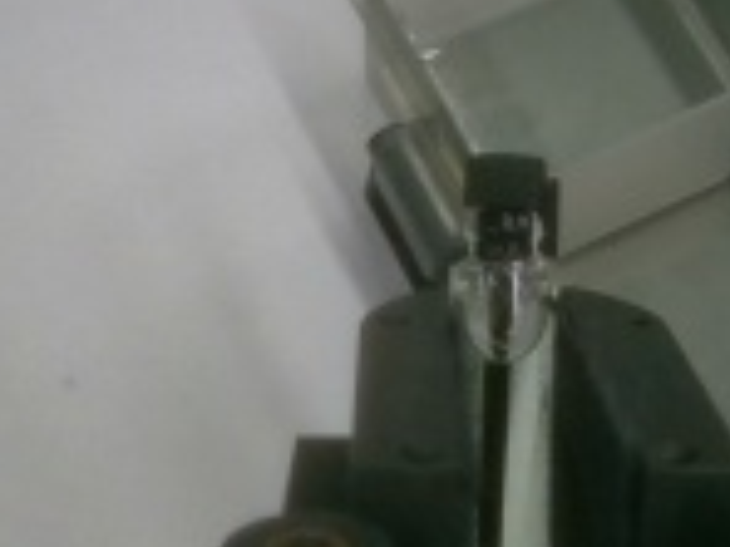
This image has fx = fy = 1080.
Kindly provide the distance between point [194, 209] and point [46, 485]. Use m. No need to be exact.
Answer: roughly 0.05 m
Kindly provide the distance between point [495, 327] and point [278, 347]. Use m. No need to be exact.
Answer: roughly 0.10 m
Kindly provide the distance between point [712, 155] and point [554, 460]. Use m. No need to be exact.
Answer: roughly 0.10 m
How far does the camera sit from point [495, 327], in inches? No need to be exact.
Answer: roughly 3 in
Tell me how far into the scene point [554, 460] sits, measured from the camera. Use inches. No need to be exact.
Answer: roughly 4 in
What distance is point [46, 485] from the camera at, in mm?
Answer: roughly 176 mm
